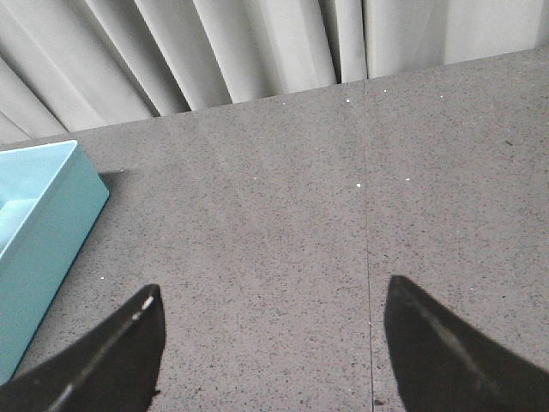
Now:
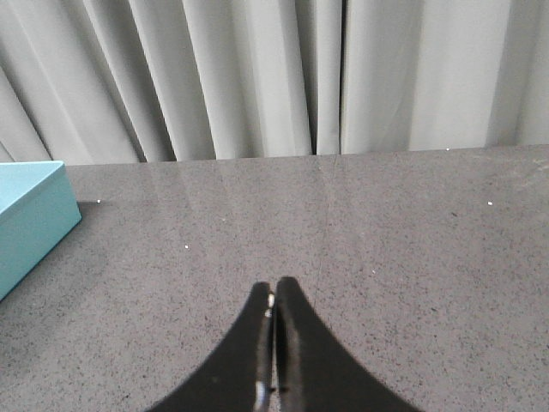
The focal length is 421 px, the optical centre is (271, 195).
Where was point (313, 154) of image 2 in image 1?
[338, 82]
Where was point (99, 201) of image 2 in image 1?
[122, 170]
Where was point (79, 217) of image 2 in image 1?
[107, 193]
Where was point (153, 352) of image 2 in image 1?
[215, 338]
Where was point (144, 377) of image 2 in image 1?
[212, 366]
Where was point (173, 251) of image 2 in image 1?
[210, 222]
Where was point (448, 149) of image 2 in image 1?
[492, 56]
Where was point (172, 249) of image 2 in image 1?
[209, 220]
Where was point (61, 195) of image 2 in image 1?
[84, 177]
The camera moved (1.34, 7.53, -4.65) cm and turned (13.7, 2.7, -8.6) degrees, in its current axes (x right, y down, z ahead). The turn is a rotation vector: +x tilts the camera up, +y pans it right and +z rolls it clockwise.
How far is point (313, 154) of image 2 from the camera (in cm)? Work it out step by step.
Same point in image 1: (338, 82)
Lens distortion: small
With the camera's turn undone = (338, 82) rotated by (-13.7, -2.7, 8.6) degrees = (324, 195)
Disparity in y = 195 - 154 = 41 px
Pixels from centre = 195 - 195 = 0 px
Depth = (focal length * move down - pixels from centre * move ahead) / disparity = (421 * 7.53 - 0 * (-4.65)) / 41 = (3170.13 - 0) / 41 = 3170.13 / 41 = 77.3 cm
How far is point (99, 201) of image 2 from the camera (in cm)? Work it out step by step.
Same point in image 1: (122, 170)
Lens distortion: small
With the camera's turn undone = (122, 170) rotated by (-13.7, -2.7, 8.6) degrees = (96, 247)
Disparity in y = 247 - 201 = 46 px
Pixels from centre = 247 - 195 = 52 px
Depth = (focal length * move down - pixels from centre * move ahead) / disparity = (421 * 7.53 - 52 * (-4.65)) / 46 = (3170.13 - (-241.8)) / 46 = 3411.93 / 46 = 74.2 cm
